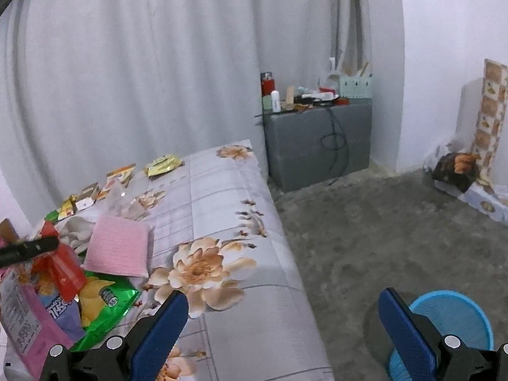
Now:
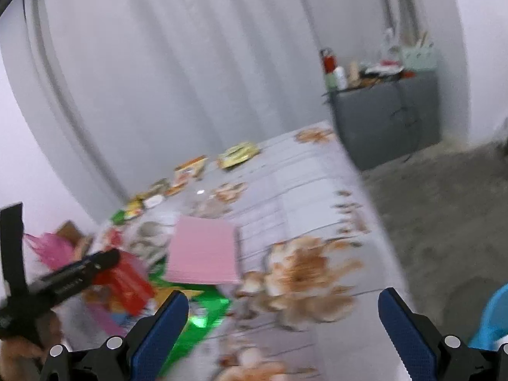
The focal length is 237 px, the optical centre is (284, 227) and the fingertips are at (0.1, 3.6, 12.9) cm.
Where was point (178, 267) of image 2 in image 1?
[96, 259]
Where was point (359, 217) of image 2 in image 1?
[257, 224]
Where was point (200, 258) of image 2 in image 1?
[115, 252]
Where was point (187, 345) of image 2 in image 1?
[99, 331]
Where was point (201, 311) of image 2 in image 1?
[113, 300]
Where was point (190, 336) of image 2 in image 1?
[101, 323]
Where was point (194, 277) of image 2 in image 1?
[109, 269]
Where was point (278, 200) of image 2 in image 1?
[190, 206]
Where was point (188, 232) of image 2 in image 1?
[107, 230]
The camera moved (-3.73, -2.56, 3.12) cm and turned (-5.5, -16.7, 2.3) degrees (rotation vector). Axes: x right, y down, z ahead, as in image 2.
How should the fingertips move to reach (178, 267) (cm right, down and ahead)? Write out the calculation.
Match in image 1: (96, 259)
Lens distortion: too large to triangulate
Estimated depth ≈ 25.6 cm
Right of the camera ≈ -12.4 cm
Down from the camera ≈ 4.6 cm
From the fingertips = (right, down, depth) - fingertips = (-12.4, 4.6, 25.6) - (0.1, 3.6, 12.9) = (-12.5, 1.0, 12.7) cm
Between the fingers? no
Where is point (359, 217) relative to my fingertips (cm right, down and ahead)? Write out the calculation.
Match in image 1: (257, 224)
Lens distortion: too large to triangulate
Estimated depth ≈ 30.1 cm
Right of the camera ≈ 9.9 cm
Down from the camera ≈ -1.3 cm
From the fingertips = (right, down, depth) - fingertips = (9.9, -1.3, 30.1) - (0.1, 3.6, 12.9) = (9.8, -4.9, 17.2) cm
Between the fingers? no
